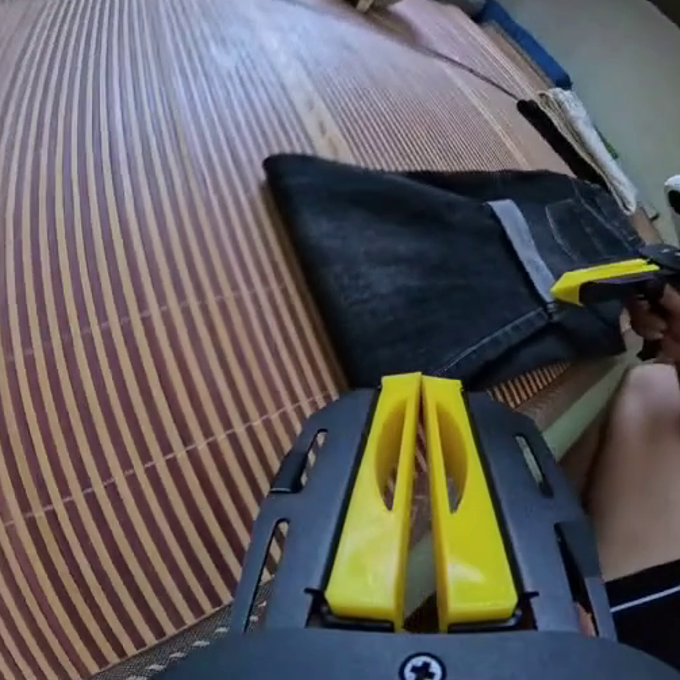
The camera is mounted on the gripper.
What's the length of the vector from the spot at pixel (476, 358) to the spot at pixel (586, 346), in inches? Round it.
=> 11 in
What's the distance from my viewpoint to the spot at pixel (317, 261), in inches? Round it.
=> 12 in
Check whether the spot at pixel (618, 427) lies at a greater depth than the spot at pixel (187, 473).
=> yes
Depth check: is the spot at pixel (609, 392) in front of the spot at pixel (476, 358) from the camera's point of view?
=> no
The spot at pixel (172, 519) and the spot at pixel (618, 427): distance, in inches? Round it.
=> 26 in
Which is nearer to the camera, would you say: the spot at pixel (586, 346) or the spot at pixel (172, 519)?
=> the spot at pixel (172, 519)
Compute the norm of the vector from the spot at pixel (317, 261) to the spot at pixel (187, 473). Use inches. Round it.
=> 7 in
